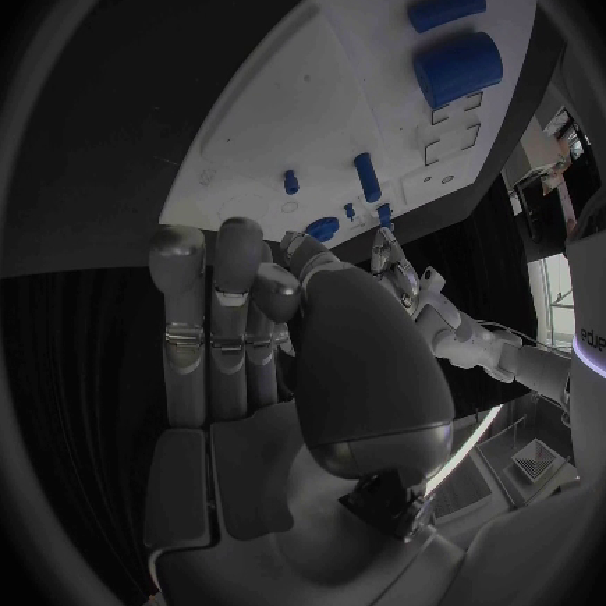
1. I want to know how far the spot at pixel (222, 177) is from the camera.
The camera is 0.149 meters from the spot at pixel (222, 177).
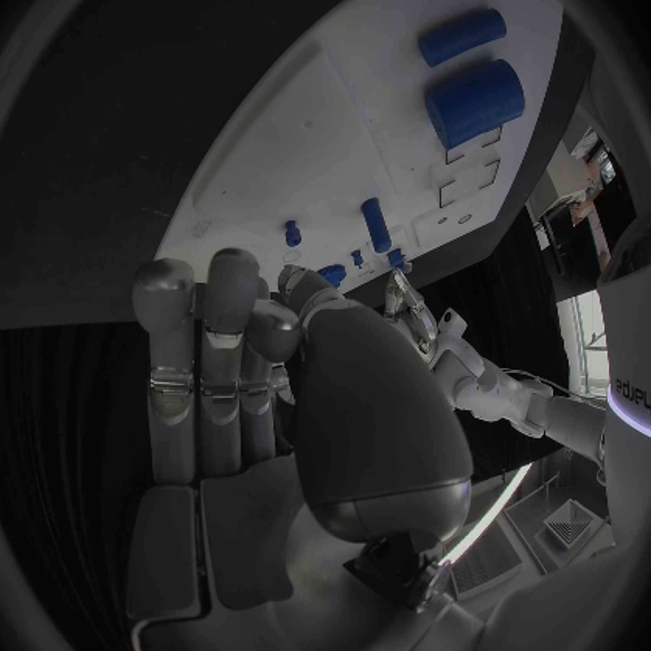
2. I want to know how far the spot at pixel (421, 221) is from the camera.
The camera is 0.247 meters from the spot at pixel (421, 221).
